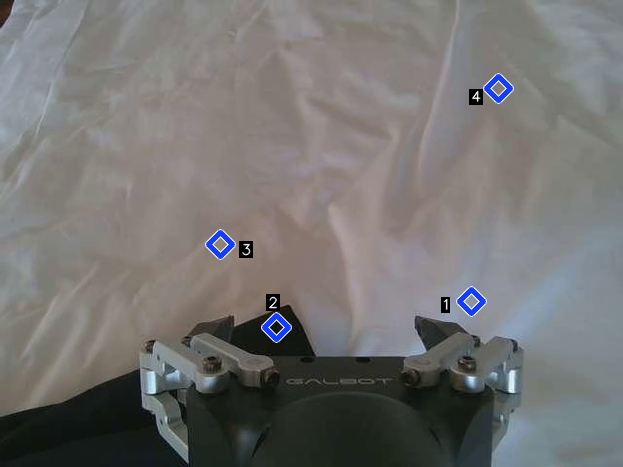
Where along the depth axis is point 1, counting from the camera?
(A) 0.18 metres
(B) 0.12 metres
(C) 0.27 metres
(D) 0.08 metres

C

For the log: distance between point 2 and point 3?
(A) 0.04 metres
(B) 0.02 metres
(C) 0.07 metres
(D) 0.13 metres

D

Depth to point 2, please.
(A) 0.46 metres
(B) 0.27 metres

B

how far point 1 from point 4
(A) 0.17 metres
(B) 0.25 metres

B

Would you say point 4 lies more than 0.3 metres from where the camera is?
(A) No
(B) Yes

B

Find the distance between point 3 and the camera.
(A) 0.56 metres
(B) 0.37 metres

B

